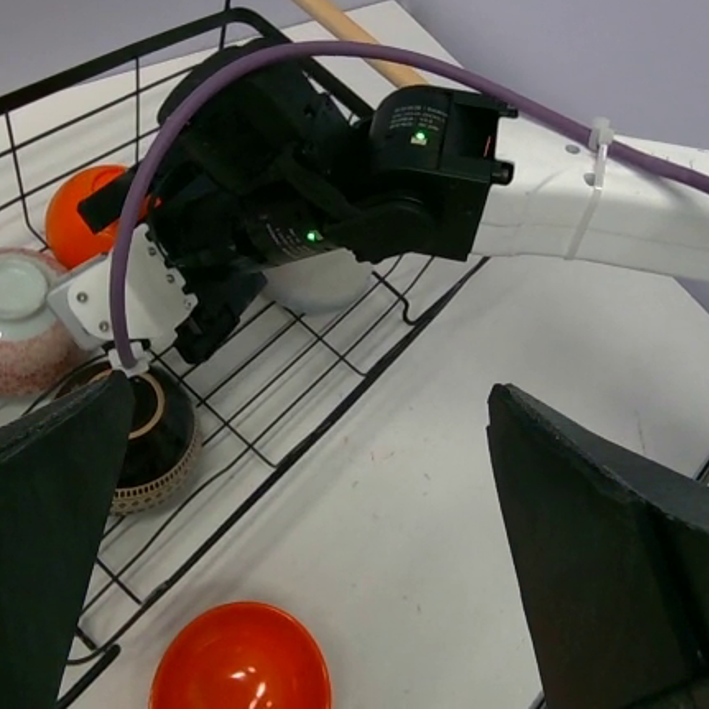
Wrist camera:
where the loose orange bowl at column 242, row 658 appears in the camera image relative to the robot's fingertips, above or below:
below
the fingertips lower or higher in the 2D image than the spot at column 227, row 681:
higher
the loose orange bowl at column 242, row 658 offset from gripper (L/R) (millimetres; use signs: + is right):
-55
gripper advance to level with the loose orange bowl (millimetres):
14
